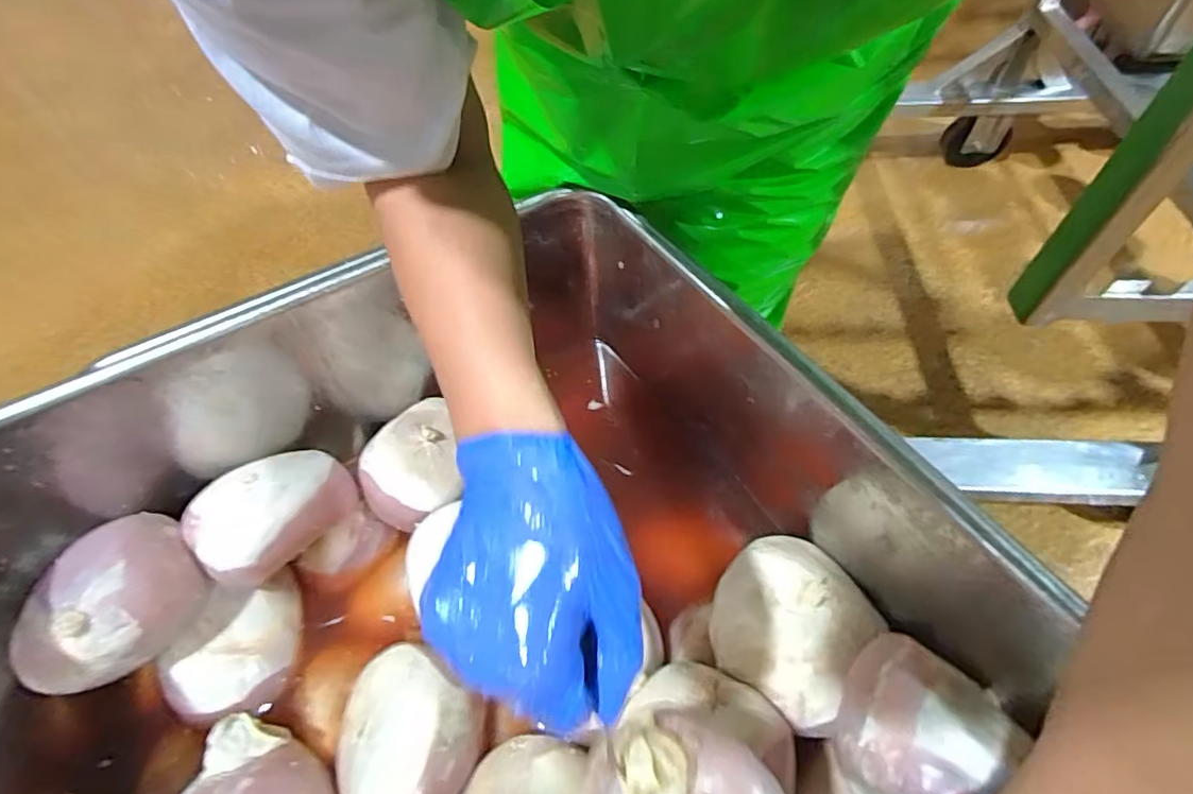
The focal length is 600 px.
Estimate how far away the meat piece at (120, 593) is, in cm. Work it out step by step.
Edges: (8, 660), (196, 561)
Physical size: about 18.8 cm
Size in pixels = sqrt((196 - 8)^2 + (660 - 561)^2) = 212 px
Depth = focal length * physical size / size in pixels = 600 * 18.8 / 212 = 53.2 cm
